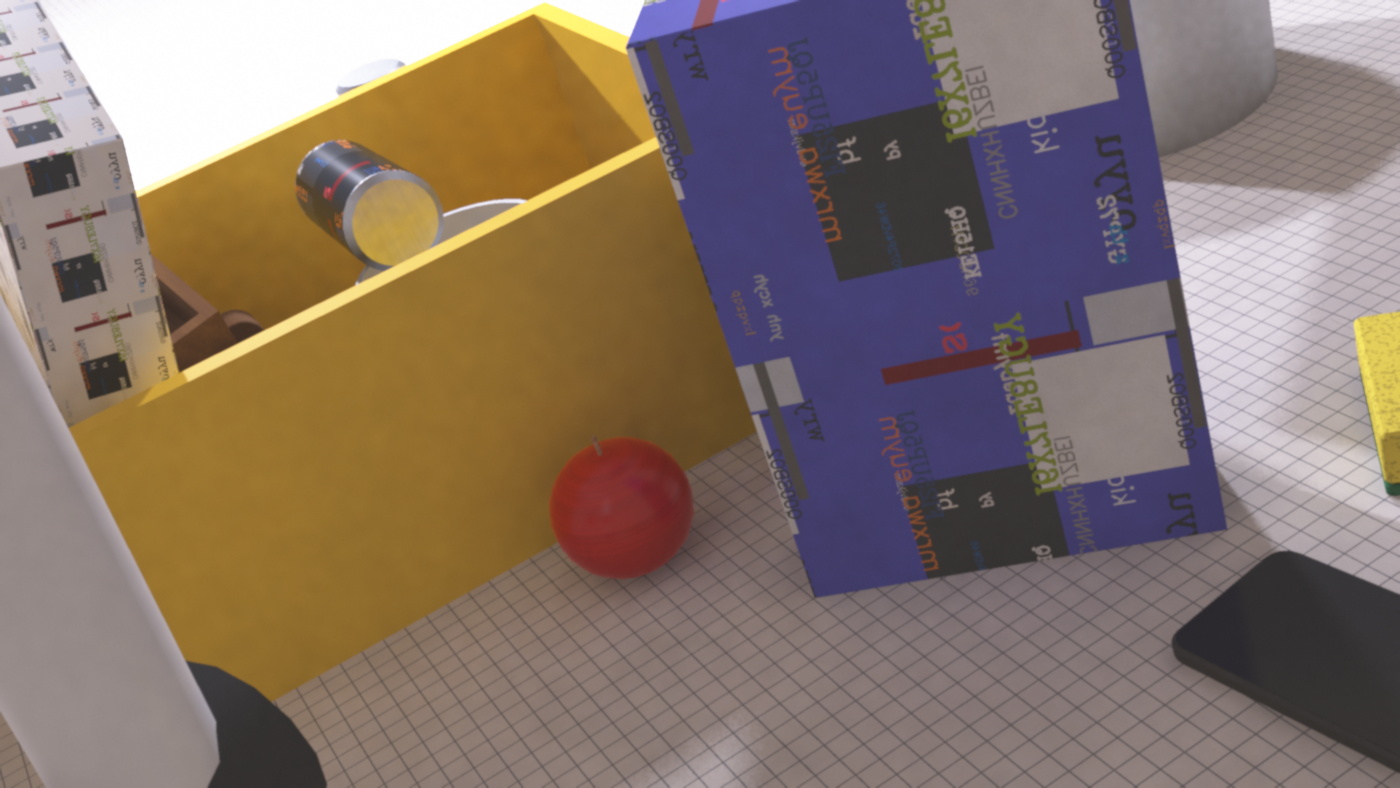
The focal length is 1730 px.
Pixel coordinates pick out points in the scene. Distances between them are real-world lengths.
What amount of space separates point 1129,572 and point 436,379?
33.2cm

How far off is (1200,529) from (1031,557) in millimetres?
73

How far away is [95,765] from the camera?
1.578 feet

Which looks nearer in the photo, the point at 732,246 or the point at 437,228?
the point at 732,246

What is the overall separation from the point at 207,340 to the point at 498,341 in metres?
0.172

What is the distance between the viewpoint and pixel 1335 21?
1.128m

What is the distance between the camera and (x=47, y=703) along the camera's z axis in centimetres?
46.7

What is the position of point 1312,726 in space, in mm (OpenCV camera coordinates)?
(223, 121, 630)

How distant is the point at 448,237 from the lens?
96.7 centimetres

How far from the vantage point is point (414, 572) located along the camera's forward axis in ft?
2.812

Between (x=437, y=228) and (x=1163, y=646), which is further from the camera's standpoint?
(x=437, y=228)

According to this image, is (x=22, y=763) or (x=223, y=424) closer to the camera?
(x=223, y=424)

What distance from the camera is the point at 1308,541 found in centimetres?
71.9

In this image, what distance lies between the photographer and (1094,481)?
733 millimetres

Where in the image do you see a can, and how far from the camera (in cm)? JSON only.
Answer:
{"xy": [369, 203], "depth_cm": 88.2}

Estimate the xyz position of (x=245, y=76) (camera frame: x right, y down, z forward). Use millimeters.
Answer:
(-475, -332, 1808)

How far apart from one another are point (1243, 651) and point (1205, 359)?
0.731 feet

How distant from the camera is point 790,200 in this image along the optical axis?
2.224 ft
